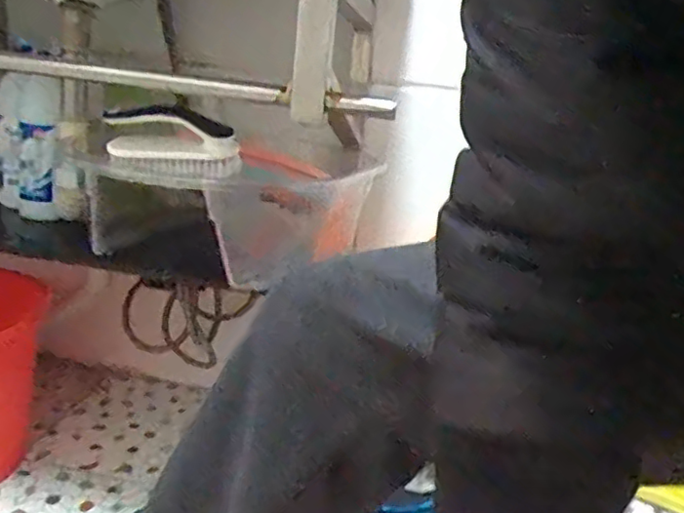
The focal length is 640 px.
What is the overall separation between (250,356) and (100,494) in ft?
1.84

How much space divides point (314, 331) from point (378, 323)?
0.152 feet

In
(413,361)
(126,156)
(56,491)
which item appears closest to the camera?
(413,361)

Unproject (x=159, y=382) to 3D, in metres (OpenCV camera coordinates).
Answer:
(-0.342, 0.237, 1.192)

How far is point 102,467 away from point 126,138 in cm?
55.8

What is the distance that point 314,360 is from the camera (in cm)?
43.9

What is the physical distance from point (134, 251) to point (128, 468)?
0.37 meters

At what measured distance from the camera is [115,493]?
2.940 feet

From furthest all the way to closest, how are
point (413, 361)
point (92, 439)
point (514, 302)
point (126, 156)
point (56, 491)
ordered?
point (92, 439) > point (56, 491) > point (126, 156) > point (413, 361) > point (514, 302)

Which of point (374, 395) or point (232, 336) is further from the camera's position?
point (232, 336)

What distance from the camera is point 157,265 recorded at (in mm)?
825

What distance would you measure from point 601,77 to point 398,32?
777 mm

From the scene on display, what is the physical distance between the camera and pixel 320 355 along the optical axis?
17.14 inches

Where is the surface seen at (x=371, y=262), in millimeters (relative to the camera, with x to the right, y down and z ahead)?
(20, 4, 433)

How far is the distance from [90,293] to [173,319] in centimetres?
15.4

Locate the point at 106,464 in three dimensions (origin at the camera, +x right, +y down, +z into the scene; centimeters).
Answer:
(-35.3, 31.3, 95.5)

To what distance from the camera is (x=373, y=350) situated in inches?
16.58

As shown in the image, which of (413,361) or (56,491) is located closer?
(413,361)

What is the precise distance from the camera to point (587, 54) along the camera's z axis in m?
0.24

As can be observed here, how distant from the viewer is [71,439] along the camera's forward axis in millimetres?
1005

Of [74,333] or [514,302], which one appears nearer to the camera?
[514,302]

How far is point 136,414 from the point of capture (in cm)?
108.0

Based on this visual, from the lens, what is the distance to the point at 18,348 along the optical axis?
1048 millimetres
